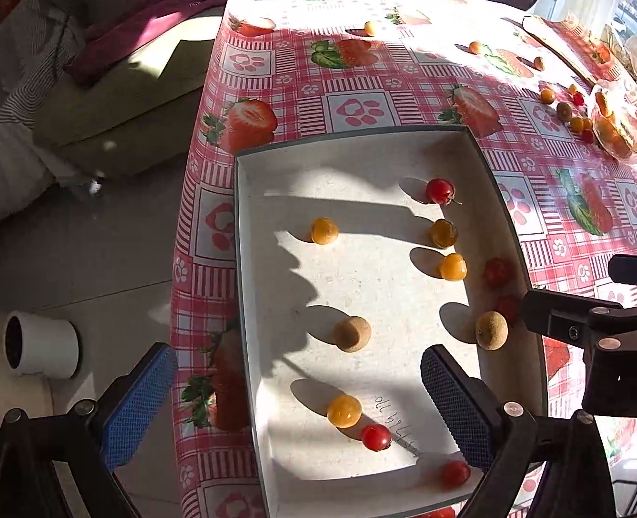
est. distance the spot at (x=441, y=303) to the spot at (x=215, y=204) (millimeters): 203
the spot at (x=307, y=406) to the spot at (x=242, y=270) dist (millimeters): 110
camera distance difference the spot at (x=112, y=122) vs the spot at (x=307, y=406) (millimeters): 442
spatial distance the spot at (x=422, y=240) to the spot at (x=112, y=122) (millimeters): 882
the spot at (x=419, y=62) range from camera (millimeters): 303
